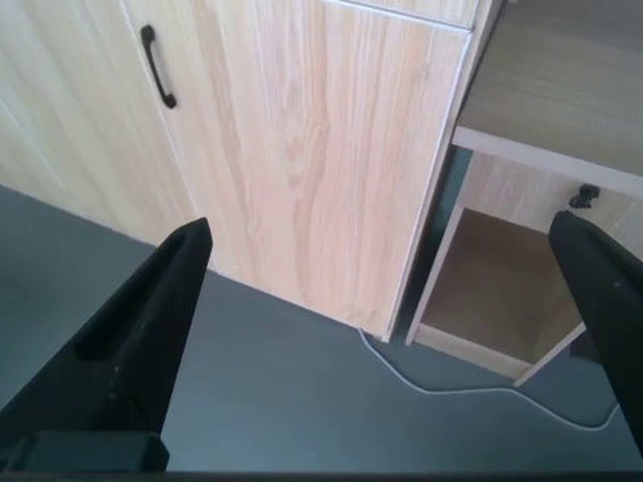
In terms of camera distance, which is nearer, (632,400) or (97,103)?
(632,400)

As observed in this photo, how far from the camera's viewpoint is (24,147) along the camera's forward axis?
105.2 centimetres

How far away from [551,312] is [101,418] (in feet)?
3.335

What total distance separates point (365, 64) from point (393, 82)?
0.126ft

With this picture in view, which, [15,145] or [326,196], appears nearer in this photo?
[326,196]

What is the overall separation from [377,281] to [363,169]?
28.2 cm

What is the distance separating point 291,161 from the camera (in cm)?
68.9

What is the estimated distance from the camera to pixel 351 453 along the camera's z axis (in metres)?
0.967

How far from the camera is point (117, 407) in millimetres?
78

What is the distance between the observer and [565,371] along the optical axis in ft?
3.516

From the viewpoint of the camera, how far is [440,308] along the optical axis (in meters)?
1.018

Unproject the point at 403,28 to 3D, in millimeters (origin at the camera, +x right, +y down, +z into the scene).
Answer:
(86, -222, 463)

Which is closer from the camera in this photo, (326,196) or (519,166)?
(519,166)

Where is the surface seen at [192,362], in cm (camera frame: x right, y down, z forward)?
(-31.9, 30.2, 109.1)

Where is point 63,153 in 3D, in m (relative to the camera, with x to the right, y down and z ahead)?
(-0.568, -0.192, 0.989)

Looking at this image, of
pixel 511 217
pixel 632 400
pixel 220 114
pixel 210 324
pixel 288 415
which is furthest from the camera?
pixel 210 324

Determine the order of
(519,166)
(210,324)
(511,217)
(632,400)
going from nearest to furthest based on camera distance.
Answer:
(632,400) < (519,166) < (511,217) < (210,324)

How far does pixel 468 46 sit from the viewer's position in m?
0.452

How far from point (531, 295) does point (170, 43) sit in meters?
0.916

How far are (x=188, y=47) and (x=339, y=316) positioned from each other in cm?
65.2

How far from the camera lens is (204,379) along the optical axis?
3.518 feet

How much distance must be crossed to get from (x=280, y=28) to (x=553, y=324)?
0.764m

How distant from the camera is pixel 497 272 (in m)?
1.073
